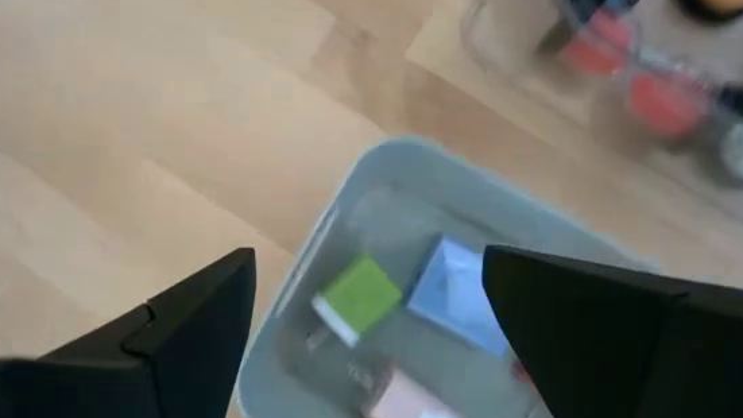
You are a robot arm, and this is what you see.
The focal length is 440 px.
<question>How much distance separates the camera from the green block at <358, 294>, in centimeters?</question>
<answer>22.4 centimeters.</answer>
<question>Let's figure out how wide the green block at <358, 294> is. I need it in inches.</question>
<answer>1.5 inches.</answer>
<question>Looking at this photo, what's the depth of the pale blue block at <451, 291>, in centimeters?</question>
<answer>23.0 centimeters.</answer>
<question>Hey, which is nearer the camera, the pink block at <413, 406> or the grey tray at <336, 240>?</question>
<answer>The pink block.</answer>
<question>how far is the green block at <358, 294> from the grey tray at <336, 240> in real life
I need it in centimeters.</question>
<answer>4.5 centimeters.</answer>
